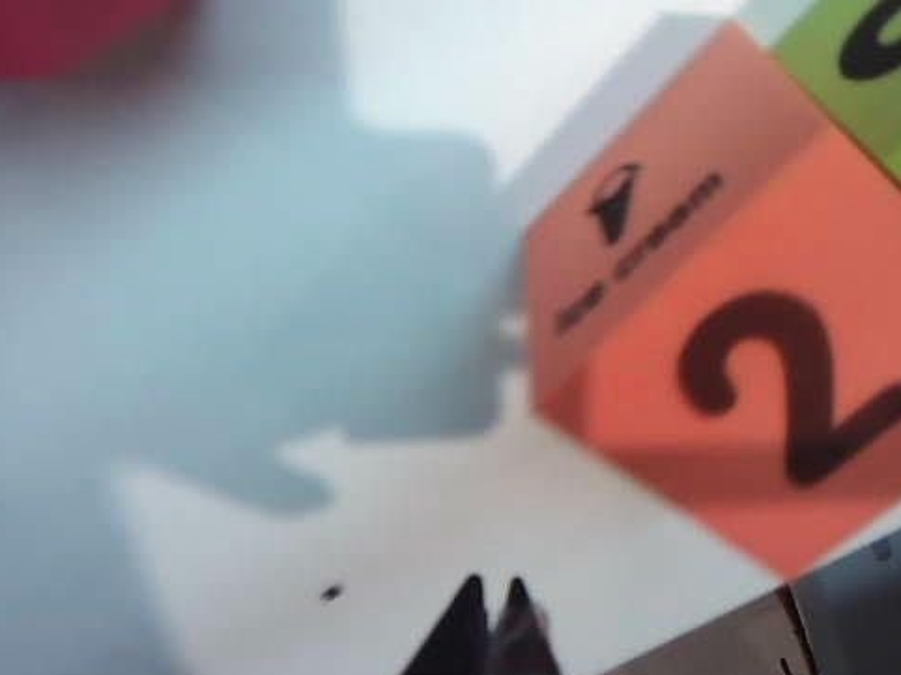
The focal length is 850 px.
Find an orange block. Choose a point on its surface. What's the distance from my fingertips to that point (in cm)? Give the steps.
Where the fingertips would meet: pixel (491, 611), depth ≈ 9.5 cm
Orange block: pixel (759, 330), depth ≈ 10.3 cm
Forward = object depth − fingertip depth = 10.3 − 9.5 = 0.8 cm
Right of the fingertips ≈ 3.2 cm
Down from the fingertips ≈ -3.1 cm
Straight-line distance = √(forward² + right² + down²) = √(0.8² + 3.2² + (-3.1)²) = 4.5 cm
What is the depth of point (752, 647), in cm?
123.1
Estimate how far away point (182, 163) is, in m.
0.140
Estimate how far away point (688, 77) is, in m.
0.134
